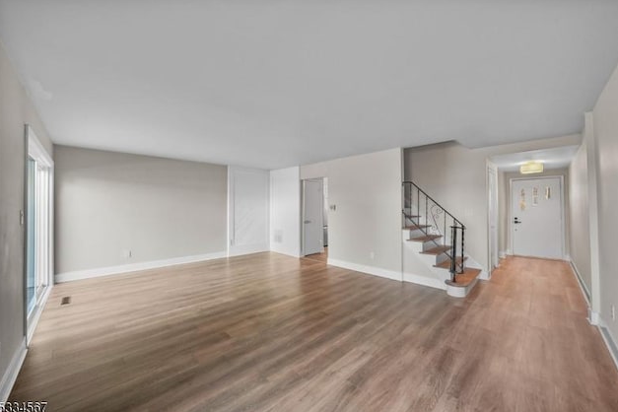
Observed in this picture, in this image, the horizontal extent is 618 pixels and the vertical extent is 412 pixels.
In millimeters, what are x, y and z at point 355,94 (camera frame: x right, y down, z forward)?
(452, -1094, 2442)

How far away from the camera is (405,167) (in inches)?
216

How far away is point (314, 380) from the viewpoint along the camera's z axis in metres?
1.91

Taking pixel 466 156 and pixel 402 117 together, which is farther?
pixel 466 156

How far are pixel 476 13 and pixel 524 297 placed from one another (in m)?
3.97

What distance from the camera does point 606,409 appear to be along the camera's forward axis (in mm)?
1636

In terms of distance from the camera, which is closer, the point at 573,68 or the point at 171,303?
the point at 573,68

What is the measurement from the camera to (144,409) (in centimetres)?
165

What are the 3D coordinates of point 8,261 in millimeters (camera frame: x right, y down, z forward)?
(-2304, 426, 1921)

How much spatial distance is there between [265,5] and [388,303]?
350cm

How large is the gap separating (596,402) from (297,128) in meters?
3.71

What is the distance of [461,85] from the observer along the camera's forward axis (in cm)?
224

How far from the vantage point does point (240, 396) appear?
1.76 metres

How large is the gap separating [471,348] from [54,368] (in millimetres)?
3655

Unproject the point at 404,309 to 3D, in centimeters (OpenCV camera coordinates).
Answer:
(125, 135, 327)

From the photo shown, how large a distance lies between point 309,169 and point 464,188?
11.3ft

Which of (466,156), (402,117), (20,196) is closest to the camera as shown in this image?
(20,196)

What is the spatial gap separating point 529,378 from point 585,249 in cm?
298

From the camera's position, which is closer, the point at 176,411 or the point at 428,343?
the point at 176,411

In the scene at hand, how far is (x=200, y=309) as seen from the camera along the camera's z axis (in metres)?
3.26

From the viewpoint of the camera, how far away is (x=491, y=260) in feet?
16.1

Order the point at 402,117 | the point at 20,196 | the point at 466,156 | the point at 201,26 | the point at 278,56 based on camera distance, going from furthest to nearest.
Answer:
the point at 466,156, the point at 402,117, the point at 20,196, the point at 278,56, the point at 201,26

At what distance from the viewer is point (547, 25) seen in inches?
59.3
